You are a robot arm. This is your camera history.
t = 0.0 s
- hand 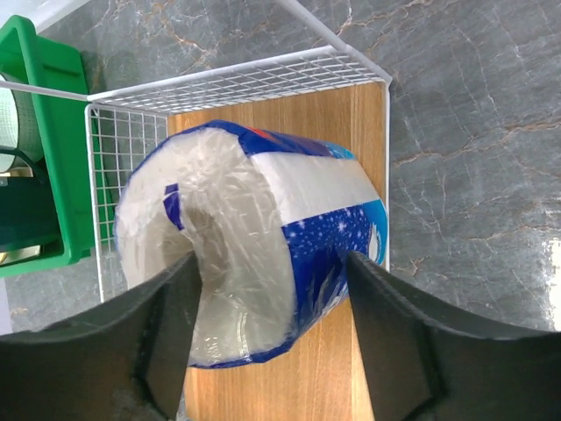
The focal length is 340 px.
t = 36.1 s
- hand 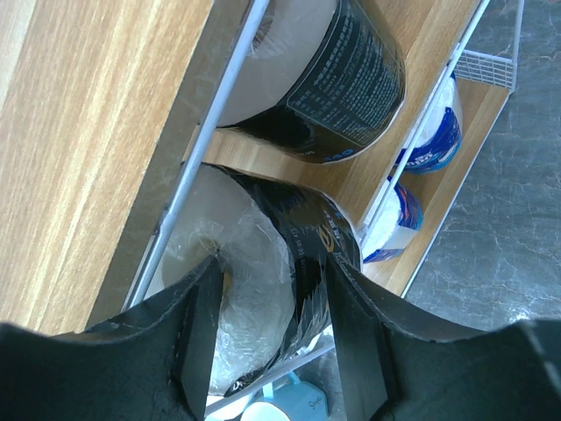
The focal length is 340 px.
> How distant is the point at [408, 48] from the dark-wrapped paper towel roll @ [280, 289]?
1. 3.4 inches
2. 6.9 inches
2. 6.9 inches
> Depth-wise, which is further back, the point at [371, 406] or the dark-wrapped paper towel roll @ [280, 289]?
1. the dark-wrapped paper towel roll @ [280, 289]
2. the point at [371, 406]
1. the dark-wrapped paper towel roll @ [280, 289]
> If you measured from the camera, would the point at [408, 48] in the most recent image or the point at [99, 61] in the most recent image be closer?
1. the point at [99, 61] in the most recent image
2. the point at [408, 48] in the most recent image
1. the point at [99, 61] in the most recent image
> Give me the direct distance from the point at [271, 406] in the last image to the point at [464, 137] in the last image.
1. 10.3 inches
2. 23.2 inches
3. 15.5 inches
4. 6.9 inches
3. 15.5 inches
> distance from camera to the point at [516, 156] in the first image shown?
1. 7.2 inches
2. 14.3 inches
1. 7.2 inches
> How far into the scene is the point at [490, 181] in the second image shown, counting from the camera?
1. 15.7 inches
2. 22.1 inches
1. 15.7 inches
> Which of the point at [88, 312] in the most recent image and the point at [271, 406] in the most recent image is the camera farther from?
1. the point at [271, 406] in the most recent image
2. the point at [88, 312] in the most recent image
1. the point at [271, 406] in the most recent image
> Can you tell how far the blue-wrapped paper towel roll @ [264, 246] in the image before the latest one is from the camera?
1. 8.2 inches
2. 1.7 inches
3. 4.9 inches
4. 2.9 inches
3. 4.9 inches
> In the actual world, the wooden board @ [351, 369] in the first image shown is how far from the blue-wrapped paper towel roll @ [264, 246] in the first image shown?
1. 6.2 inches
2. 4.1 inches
1. 6.2 inches
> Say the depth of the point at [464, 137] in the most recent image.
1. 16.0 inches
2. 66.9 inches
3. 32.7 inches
1. 16.0 inches
